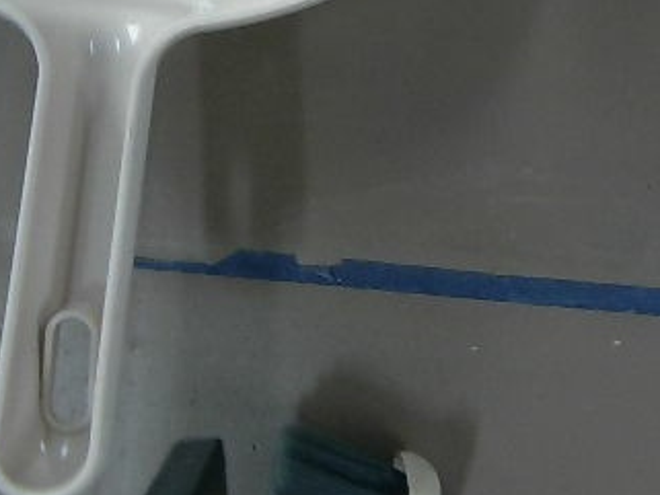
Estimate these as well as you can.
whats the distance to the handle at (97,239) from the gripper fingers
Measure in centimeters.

15.7

